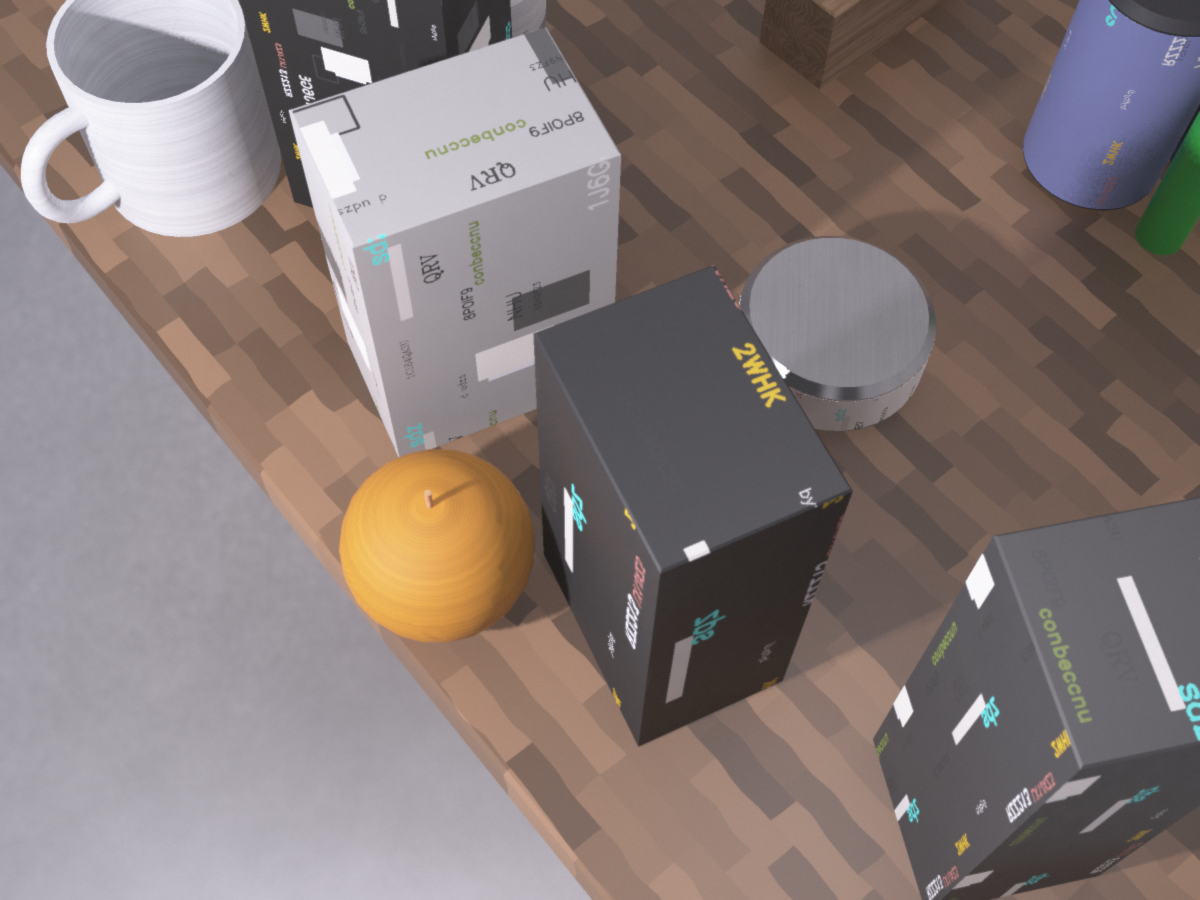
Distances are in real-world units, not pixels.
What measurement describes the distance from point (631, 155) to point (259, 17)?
0.20m

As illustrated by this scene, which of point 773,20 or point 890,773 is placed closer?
point 890,773

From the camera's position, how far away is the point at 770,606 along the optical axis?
49.0cm

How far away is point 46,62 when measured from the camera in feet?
2.39

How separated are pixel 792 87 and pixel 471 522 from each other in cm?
31.8

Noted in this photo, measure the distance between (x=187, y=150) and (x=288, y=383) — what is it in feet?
0.36

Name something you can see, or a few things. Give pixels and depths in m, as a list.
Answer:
- can [842, 328]: 0.619 m
- box [462, 228]: 0.507 m

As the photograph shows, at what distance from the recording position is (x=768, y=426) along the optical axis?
44.1 cm

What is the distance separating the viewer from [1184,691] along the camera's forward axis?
38.2 cm

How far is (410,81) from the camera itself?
52.5cm

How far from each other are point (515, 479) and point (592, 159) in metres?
0.16

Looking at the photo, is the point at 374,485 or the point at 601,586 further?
the point at 374,485

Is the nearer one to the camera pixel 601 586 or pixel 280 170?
pixel 601 586

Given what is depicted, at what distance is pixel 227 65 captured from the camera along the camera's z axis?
615 millimetres

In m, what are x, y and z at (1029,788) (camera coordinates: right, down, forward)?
(0.121, 0.096, 0.410)

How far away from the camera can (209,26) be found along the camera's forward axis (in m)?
0.67

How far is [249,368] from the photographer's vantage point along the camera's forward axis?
25.42 inches

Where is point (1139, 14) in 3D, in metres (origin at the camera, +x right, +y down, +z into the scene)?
(0.220, -0.178, 0.592)
